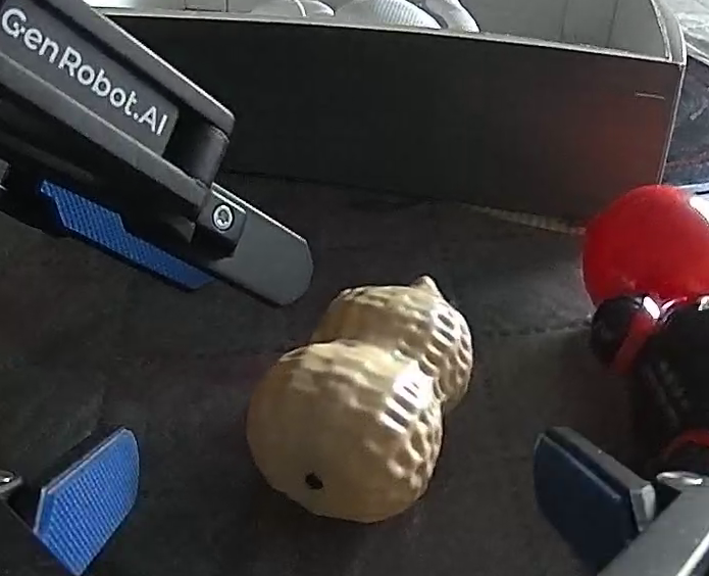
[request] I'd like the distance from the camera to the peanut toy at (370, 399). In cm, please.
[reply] 16.1
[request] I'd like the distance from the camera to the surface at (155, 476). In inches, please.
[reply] 7.5
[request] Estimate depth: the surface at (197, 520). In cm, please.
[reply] 18.0
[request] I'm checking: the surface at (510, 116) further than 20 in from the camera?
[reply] Nope.
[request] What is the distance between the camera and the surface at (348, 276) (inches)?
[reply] 10.1
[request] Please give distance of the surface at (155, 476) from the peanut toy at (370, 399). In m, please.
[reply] 0.068
